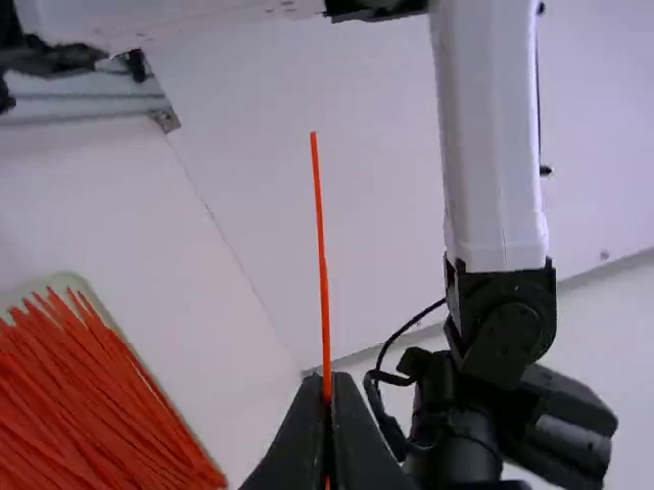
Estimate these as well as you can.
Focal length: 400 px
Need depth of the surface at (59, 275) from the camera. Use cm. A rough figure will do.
43 centimeters or so.

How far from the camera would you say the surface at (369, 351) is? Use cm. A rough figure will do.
Roughly 95 centimeters from the viewpoint.

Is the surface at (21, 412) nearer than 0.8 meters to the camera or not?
yep

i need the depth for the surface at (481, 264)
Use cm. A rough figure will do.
I'd say 25 centimeters.

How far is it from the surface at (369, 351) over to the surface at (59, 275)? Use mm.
About 684 millimeters.

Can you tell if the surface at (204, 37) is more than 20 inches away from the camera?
yep

